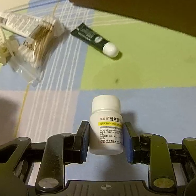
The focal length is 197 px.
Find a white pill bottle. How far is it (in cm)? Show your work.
Position in the image: (106, 124)
Opposite edges: (90, 125), (122, 125)
Size in pixels = 122 - 90 = 32 px
Actual size ~ 2.2 cm
Distance = focal length * actual size / size in pixels = 197 * 2.2 / 32 = 13.5 cm
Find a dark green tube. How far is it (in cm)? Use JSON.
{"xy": [96, 39], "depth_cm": 23.3}
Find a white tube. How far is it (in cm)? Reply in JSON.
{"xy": [14, 21], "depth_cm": 30.0}
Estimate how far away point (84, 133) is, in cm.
11.2
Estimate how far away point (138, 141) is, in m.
0.098
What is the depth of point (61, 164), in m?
0.069
